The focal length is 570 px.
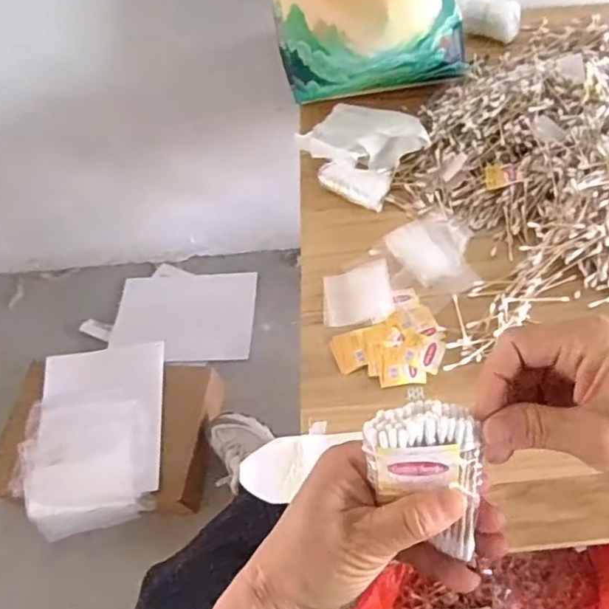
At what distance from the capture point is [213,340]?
1.43m

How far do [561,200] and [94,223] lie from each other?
1271 mm

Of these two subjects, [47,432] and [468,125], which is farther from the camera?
[47,432]

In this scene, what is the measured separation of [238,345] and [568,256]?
0.92 metres

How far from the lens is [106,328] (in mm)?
1637

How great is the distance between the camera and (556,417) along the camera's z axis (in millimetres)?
250

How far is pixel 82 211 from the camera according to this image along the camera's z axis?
5.235 feet

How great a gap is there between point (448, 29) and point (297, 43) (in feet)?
0.65

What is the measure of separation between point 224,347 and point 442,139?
32.63 inches

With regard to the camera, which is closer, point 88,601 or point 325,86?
point 325,86

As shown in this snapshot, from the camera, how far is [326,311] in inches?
25.76

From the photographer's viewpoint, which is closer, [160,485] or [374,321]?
[374,321]

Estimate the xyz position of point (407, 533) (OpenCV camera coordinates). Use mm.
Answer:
(49, 108, 256)

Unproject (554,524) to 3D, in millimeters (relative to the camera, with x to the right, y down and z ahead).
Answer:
(237, 209, 494)

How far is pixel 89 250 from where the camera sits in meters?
1.69

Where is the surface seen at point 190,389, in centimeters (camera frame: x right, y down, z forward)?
(-23.4, 18.8, 127.4)

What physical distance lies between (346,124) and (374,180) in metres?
0.12

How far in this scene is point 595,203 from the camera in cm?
60.0

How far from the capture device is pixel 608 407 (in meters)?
0.24

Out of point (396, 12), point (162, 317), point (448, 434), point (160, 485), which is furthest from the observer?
point (162, 317)

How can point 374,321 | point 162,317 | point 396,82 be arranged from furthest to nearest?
point 162,317
point 396,82
point 374,321

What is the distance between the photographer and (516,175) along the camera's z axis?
0.68m

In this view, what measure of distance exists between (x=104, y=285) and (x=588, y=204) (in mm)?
1482
